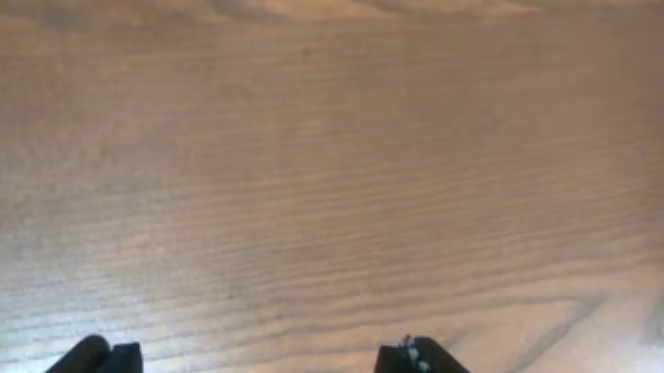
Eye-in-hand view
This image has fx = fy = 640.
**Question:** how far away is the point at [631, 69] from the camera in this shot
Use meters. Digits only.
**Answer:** 0.435

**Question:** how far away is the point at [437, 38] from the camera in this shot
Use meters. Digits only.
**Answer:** 0.360

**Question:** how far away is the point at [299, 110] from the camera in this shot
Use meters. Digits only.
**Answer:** 0.321

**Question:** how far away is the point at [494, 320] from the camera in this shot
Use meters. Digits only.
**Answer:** 0.383

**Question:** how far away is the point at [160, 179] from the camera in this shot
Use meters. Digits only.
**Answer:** 0.288

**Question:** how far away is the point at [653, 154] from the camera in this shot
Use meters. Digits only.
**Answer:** 0.446

